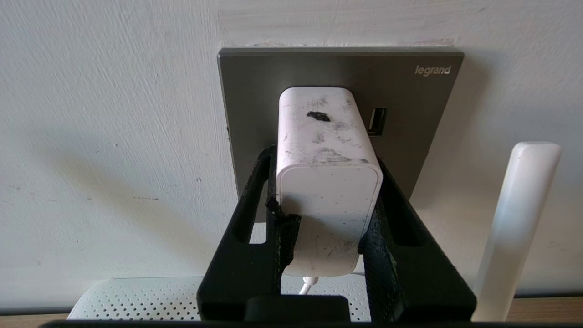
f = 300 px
Operator: On the screen, to get to the white adapter located at [329, 179], which vertical direction does the dark grey square wall socket located at [397, 79] need to take?
Robot: down
Operator: I'm curious, is the white adapter located at [329, 179] narrower than 61 mm?
Robot: yes
Operator: In which horizontal direction must the dark grey square wall socket located at [397, 79] be translated to be centred in the frame?
Robot: left
